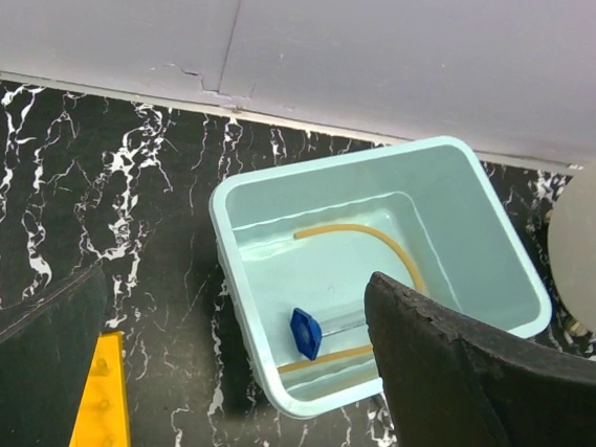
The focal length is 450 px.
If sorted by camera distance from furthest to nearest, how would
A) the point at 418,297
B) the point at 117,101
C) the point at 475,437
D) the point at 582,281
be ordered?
the point at 582,281, the point at 117,101, the point at 418,297, the point at 475,437

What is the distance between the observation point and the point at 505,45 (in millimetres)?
544

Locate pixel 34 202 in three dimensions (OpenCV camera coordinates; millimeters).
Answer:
(-301, -24, 481)

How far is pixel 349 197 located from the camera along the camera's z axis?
54.0 centimetres

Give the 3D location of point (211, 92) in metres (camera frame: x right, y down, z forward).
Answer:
(-0.117, -0.175, 0.596)

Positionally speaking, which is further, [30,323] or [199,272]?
[199,272]

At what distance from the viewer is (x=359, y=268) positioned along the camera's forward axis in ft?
1.884

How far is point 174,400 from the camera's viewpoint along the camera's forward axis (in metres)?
0.456

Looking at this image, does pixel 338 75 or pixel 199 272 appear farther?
pixel 338 75

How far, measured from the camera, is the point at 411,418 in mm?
115

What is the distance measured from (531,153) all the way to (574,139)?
56mm

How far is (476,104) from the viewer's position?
0.636 meters

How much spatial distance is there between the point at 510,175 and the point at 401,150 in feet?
1.029

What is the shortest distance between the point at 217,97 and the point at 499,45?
1.118 feet

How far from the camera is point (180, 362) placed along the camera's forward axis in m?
0.471

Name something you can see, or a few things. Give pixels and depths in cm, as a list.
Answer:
- tan rubber tube (390, 244): 59.7 cm
- blue cap (305, 332): 49.3 cm

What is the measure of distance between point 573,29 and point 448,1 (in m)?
0.149

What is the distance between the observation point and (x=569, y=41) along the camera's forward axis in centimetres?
54.1
